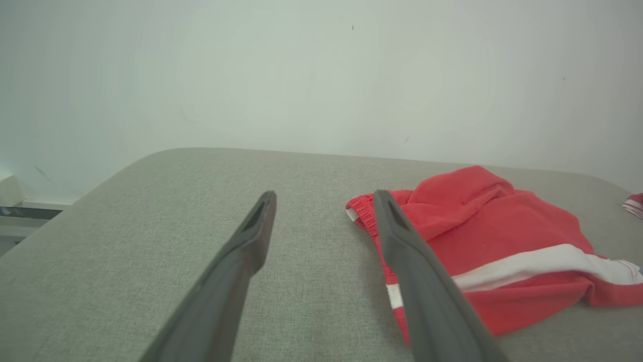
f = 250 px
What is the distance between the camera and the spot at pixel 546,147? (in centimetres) 68.5 centimetres
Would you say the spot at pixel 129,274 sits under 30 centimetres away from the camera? yes
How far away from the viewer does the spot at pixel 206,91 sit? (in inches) 23.2 inches
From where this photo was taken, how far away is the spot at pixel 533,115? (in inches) 25.2 inches
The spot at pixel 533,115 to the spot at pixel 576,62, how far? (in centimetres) 15.3 centimetres
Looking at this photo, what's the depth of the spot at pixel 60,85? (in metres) 0.566 metres
